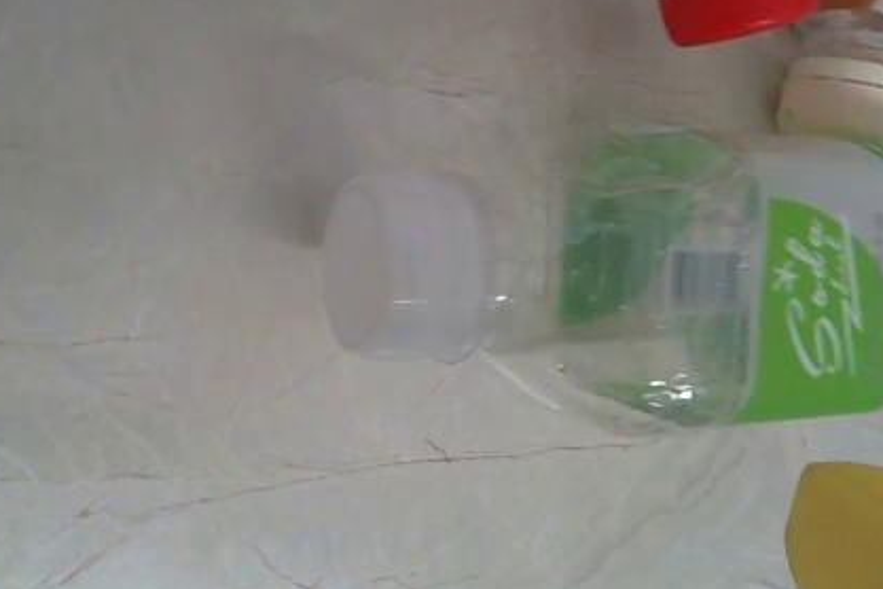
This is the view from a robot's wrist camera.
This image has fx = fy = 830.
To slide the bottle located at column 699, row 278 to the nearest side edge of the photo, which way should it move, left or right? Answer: Right.
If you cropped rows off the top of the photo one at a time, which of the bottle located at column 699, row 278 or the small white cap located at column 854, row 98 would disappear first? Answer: The small white cap.
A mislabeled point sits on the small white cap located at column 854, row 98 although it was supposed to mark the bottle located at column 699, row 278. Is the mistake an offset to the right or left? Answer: Right.
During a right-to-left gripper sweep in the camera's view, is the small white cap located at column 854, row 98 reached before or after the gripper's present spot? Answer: Before.
